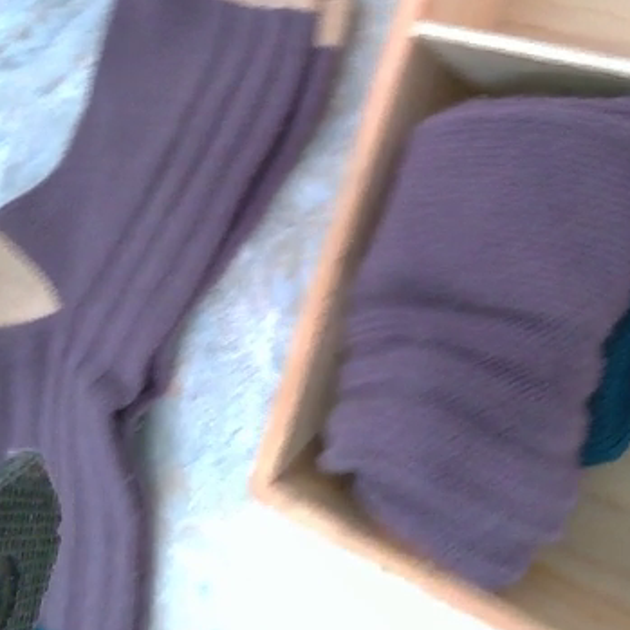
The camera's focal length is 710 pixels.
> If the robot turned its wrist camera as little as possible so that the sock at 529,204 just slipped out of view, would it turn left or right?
left
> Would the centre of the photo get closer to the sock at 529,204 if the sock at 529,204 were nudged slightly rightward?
no
